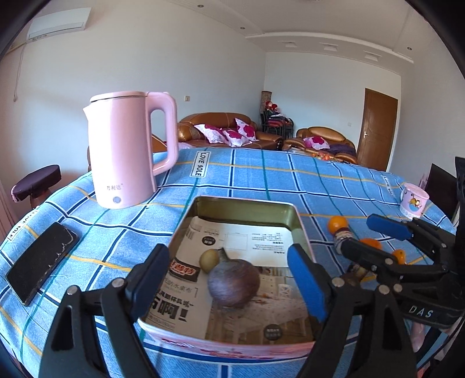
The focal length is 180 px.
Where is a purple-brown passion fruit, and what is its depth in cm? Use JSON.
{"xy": [234, 286], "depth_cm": 13.8}
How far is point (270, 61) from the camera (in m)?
3.508
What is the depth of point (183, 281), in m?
0.174
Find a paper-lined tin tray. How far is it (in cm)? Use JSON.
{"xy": [244, 203], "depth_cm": 26.0}
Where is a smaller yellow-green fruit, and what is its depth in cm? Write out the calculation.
Location: (210, 259)
Opposite edges: (200, 268), (218, 250)
Size in pixels = sqrt((218 - 200)**2 + (268 - 250)**2) = 25 px
Physical size ~ 2.8 cm
Depth = focal length * physical size / size in pixels = 180 * 2.8 / 25 = 20.2 cm
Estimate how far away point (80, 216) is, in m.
0.246
